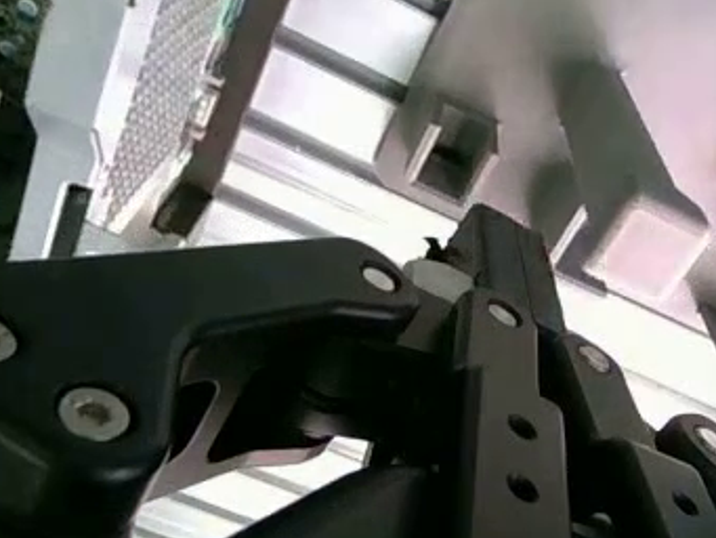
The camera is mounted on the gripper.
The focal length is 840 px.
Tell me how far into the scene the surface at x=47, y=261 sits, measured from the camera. roughly 9.0 cm
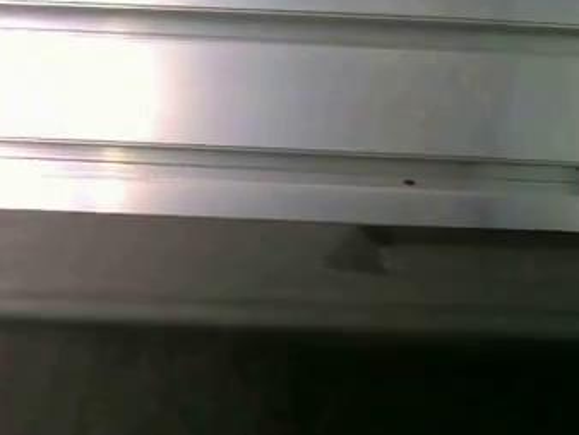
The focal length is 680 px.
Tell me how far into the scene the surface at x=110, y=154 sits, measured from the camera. roughly 22.5 cm
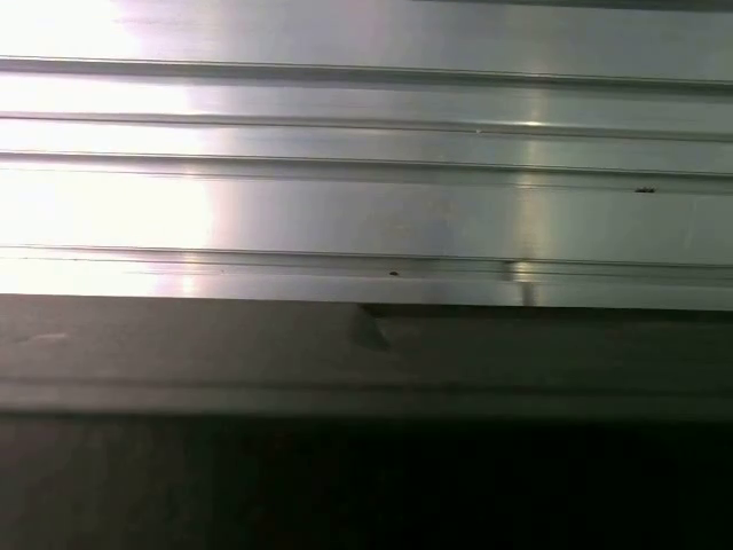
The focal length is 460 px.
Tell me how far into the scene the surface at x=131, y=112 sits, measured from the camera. roughly 19.0 cm
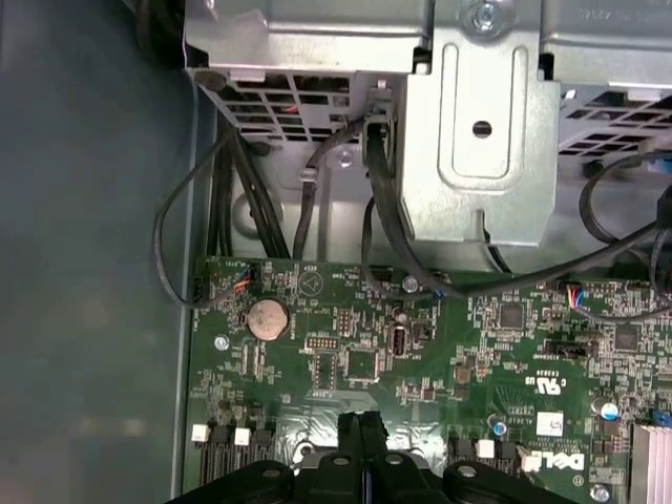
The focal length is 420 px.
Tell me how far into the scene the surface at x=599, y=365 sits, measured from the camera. roughly 20.8 cm
